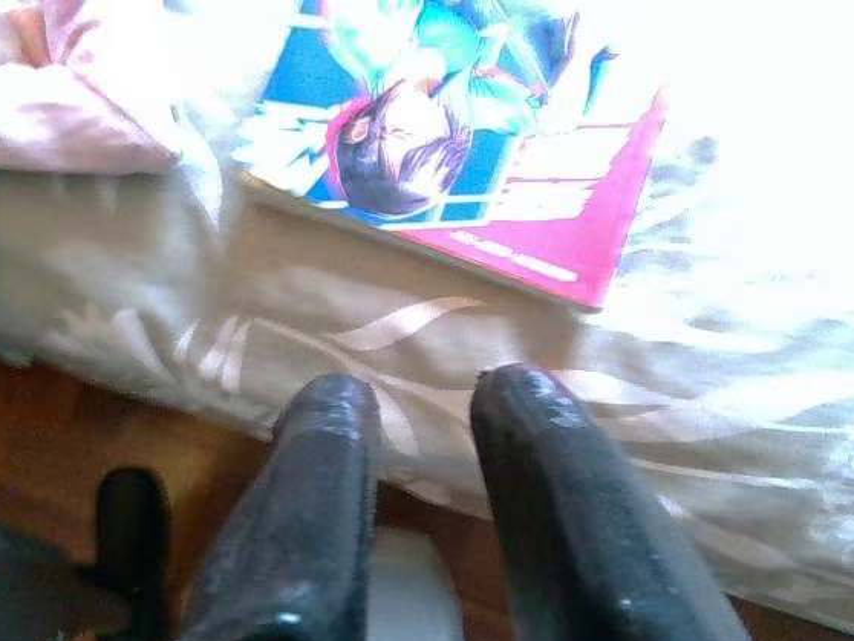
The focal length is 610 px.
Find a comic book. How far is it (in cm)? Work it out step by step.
Pixel: (478, 133)
Edges: (279, 59), (647, 168)
Size in the image = sqrt((647 - 279)^2 + (168 - 59)^2) = 384 px
Actual size: about 16.3 cm
Depth = focal length * actual size / size in the image = 610 * 16.3 / 384 = 25.9 cm
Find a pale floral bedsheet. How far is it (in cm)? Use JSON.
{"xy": [732, 360], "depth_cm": 27.4}
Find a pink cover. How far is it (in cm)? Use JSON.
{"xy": [75, 103], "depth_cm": 24.5}
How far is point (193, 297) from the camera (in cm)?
28.5
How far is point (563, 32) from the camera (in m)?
0.264
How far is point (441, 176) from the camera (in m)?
0.253
